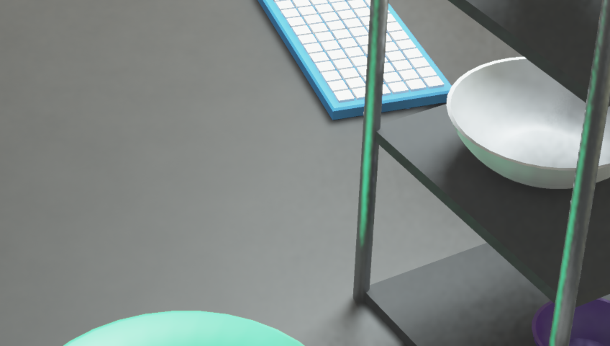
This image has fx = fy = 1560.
Find the real distance, not the image one, between the bowl located at (522,123) and the surface at (504,54). (Unit: meters) Use a full sentence. The bowl located at (522,123) and the surface at (504,54) sit about 0.44 metres from each other.
Which is nearest the camera out of the surface at (157,100) and the surface at (442,281)? Use a full sentence. Of the surface at (157,100) and the surface at (442,281), the lower depth value goes to the surface at (442,281).
The bowl located at (522,123) — depth in meters? Use a full sentence. Judging by eye, the bowl located at (522,123) is 1.20 metres from the camera.
ok so the surface at (429,318) and the surface at (211,149), which one is further away from the camera in this shot
Use a full sentence. In terms of distance to the camera, between the surface at (429,318) and the surface at (211,149) the larger belongs to the surface at (211,149).
How far into the scene is the surface at (444,264), counting from the camera in meters? Use a full sentence. Measured from the camera, the surface at (444,264) is 1.32 metres away.
Give me the range from the camera to the surface at (262,209). (Unit: meters) Use a full sentence. From where the picture was taken, the surface at (262,209) is about 1.40 metres away.
Quick one: depth of the surface at (504,54) in meters? Use a full sentence. The image puts the surface at (504,54) at a depth of 1.63 metres.
